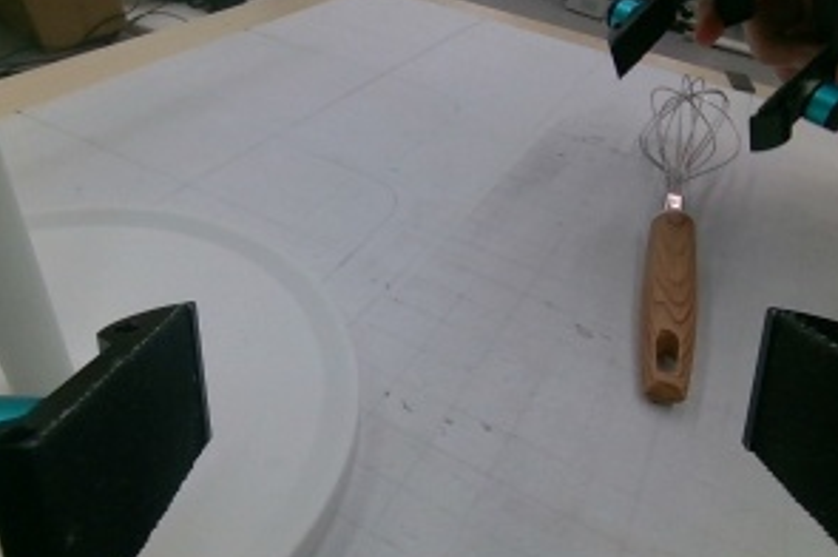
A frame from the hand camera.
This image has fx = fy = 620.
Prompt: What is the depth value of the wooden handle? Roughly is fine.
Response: Approximately 277 millimeters.

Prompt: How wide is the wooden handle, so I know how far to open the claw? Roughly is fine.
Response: Approximately 23 millimeters.

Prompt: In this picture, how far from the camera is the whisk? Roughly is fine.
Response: Approximately 428 millimeters.

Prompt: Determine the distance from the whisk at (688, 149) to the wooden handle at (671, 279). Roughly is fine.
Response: Approximately 195 millimeters.

